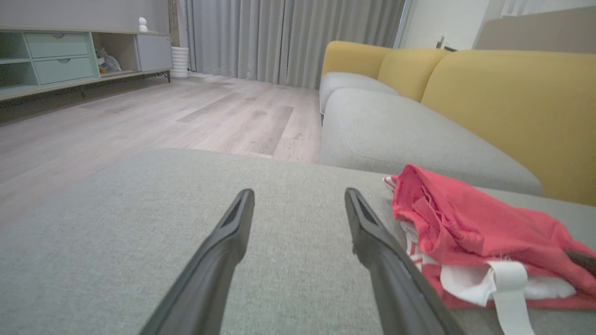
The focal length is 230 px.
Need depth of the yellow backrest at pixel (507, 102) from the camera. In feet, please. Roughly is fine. 3 ft
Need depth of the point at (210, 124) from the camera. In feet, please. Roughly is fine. 5 ft
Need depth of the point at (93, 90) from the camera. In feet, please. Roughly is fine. 6 ft
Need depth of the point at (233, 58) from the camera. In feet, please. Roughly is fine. 11 ft
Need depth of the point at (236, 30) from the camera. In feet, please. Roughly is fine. 10 ft
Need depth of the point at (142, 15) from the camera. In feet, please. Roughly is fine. 8 ft
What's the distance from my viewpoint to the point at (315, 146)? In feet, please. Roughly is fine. 5 ft
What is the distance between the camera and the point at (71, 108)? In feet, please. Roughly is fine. 5 ft
